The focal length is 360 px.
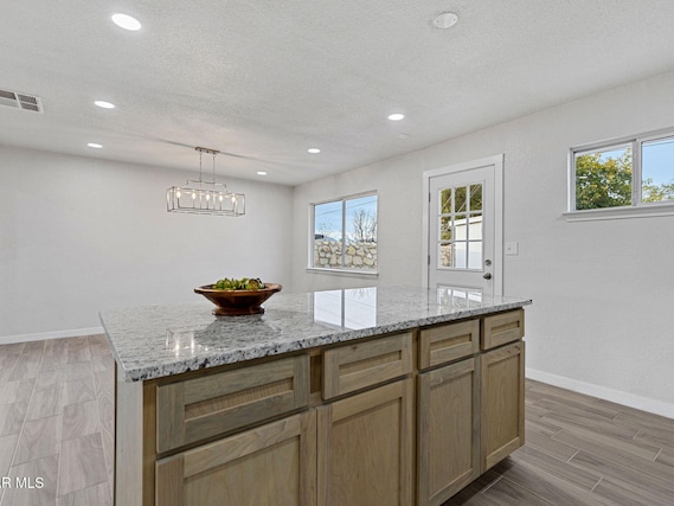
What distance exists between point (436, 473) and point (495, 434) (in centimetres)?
49

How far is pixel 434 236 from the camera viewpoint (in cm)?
422

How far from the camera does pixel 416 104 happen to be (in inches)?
122

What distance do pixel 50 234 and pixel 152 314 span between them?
4.41 metres

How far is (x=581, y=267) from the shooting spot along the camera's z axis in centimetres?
298

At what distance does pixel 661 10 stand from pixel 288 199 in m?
5.62

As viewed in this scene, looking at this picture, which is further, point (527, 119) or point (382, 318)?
point (527, 119)

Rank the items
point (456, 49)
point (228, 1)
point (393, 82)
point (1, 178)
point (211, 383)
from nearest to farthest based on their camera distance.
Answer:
point (211, 383), point (228, 1), point (456, 49), point (393, 82), point (1, 178)

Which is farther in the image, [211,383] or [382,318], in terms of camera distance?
[382,318]

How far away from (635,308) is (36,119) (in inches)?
217

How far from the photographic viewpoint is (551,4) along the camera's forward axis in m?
1.86

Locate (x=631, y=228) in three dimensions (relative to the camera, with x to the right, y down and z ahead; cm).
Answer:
(223, -19, 271)

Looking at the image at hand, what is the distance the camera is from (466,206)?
3892 millimetres

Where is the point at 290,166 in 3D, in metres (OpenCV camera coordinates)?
(-0.68, -1.28, 5.37)

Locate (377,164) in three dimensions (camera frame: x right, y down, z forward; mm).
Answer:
(569, -1252, 5085)

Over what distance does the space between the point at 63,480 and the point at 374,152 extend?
13.5 feet

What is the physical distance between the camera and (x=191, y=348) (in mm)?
982

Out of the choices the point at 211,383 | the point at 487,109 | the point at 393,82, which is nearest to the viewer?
the point at 211,383

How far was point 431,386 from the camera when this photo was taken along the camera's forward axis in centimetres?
151

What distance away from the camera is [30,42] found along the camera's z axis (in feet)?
7.31

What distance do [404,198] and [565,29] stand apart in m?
2.68

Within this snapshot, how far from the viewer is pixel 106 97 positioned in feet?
9.89
